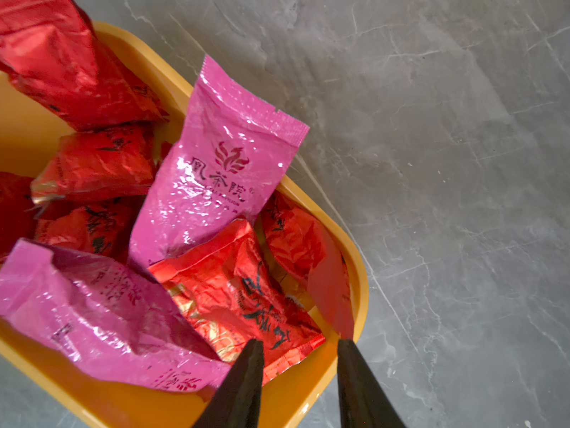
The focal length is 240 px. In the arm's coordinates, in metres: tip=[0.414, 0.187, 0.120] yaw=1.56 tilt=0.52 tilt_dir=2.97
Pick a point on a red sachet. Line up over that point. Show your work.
Red sachet: pixel (228, 299)
Where the gripper would land: (291, 316)
Error right in the image ≈ -0.033 m
Error up in the image ≈ 0.012 m
Image right, in the arm's axes = (cos(yaw), sin(yaw)) = (cos(1.56), sin(1.56)) = (0.011, 1.000)
Image up, in the arm's axes = (-sin(yaw), cos(yaw)) = (-1.000, 0.011)
Move = error right × image right + error up × image up = -0.033 × (0.011, 1.000) + 0.012 × (-1.000, 0.011) = (-0.012, -0.033) m
Goal = tip + move = (0.414, 0.187) + (-0.012, -0.033) = (0.402, 0.154) m
Distance to move = √((-0.012)² + (-0.033)²) = 0.035 m
Lined up before the move (within 0.02 m)? 0.035 ≥ 0.02, so no
